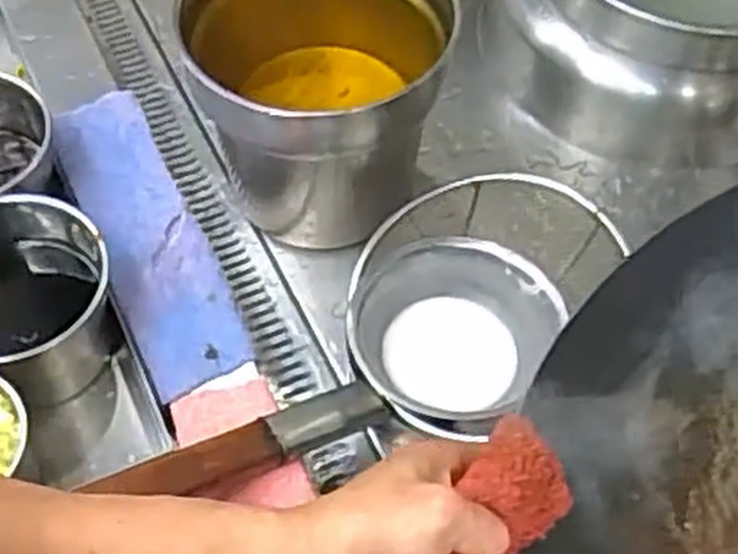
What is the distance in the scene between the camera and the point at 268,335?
85.5 centimetres

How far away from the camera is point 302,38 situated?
0.887 metres

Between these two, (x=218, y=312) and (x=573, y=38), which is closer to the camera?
(x=218, y=312)

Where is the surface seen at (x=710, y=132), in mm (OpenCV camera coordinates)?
(348, -147, 993)

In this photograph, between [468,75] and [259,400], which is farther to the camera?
[468,75]

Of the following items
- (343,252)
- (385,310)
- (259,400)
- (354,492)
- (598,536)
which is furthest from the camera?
(343,252)

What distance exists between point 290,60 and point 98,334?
311 millimetres

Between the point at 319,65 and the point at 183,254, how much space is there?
22.1 cm

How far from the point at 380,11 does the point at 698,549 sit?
0.540m

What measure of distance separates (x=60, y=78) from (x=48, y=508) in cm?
64.1

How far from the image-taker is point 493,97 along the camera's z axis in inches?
41.69

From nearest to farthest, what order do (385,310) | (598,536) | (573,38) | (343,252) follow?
(598,536) < (385,310) < (343,252) < (573,38)

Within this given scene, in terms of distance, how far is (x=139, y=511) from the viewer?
0.405 metres

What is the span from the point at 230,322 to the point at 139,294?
0.080 meters

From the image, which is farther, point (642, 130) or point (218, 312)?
point (642, 130)

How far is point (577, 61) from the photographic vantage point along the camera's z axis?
3.332 ft

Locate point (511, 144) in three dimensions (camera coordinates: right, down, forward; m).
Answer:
(0.148, -0.138, 1.006)

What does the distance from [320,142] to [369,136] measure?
6.1 cm

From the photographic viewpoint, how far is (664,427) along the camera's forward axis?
55.6cm

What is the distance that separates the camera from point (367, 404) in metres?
0.765

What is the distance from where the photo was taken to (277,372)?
0.844 m

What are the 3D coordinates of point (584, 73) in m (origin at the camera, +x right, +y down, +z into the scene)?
(0.225, -0.212, 1.015)

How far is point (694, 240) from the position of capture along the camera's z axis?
1.610ft
